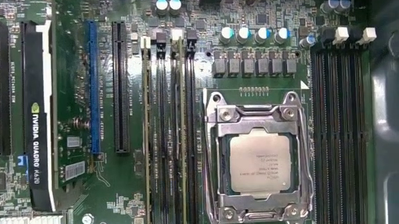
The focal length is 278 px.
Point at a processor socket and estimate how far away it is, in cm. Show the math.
Position in the image: (259, 165)
Edges: (204, 163), (308, 157)
Span in the image = √((308 - 204)² + (163 - 157)²) = 104 px
Physical span ≈ 7.5 cm
Depth = focal length · physical span / span in the image = 278 · 7.5 / 104 = 20.0 cm
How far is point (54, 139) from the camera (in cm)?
12.3
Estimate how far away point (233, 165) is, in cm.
19.3
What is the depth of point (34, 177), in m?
0.124
